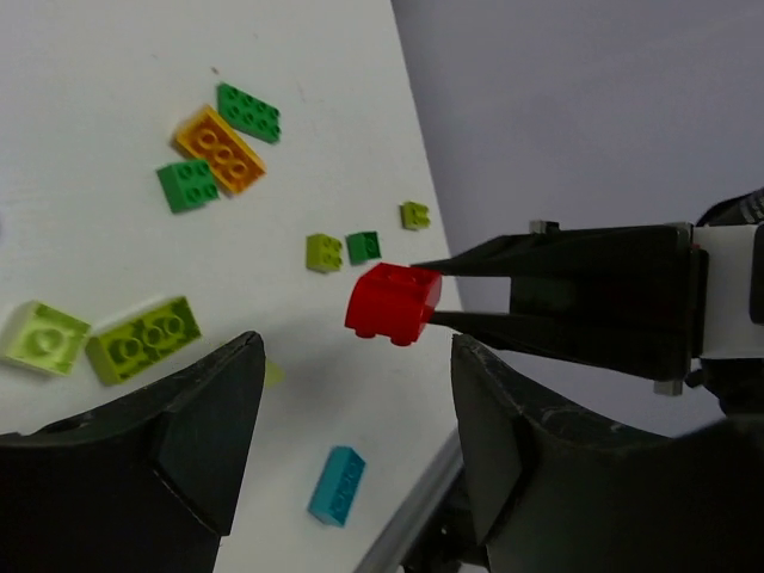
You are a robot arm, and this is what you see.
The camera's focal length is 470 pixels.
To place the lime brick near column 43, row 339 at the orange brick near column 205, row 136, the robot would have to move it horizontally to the right in the image.
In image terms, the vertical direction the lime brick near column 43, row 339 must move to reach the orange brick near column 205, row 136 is up.
